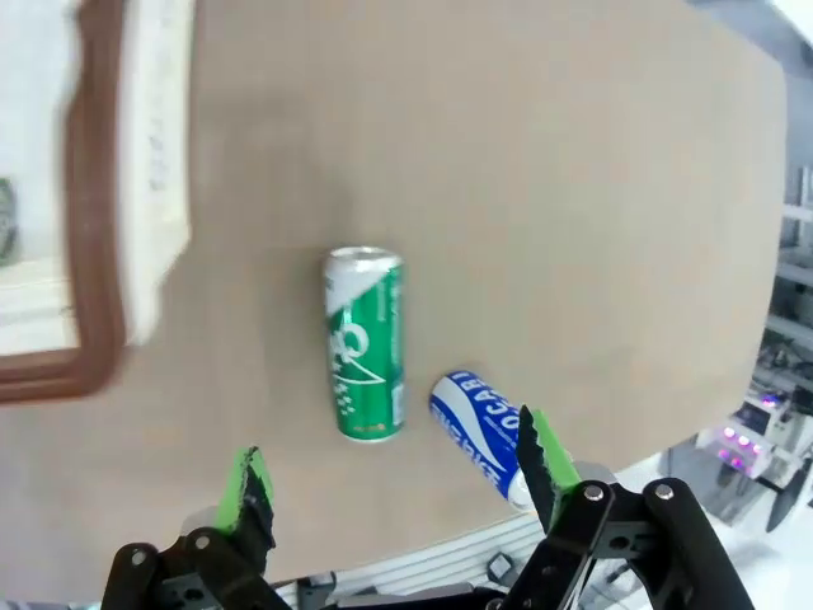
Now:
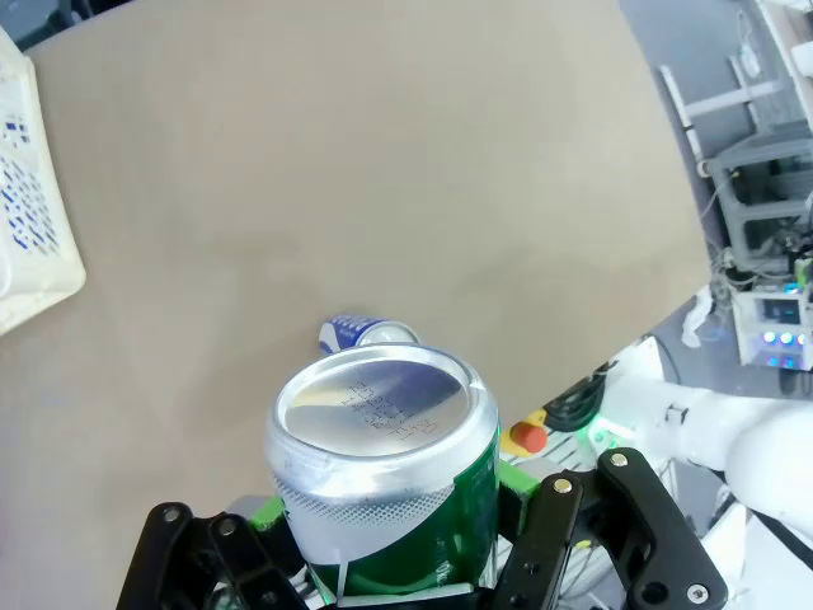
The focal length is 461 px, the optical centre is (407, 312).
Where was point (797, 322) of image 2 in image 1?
[761, 432]
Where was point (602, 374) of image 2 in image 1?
hidden
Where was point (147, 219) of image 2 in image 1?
[298, 194]
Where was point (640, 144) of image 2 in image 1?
[751, 275]
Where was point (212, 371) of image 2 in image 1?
[313, 395]
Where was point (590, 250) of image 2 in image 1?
[677, 364]
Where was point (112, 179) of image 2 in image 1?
[266, 123]
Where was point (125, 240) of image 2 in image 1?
[259, 211]
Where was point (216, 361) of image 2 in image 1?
[322, 386]
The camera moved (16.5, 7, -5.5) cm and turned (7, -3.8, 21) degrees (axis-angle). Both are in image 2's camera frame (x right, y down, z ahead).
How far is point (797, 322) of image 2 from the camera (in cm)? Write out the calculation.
Match in image 1: (761, 432)
Lens distortion: too large to triangulate
Depth ≈ 194.8 cm
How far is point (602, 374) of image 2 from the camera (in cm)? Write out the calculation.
Match in image 1: hidden, so can't triangulate
Depth ≈ 70.7 cm
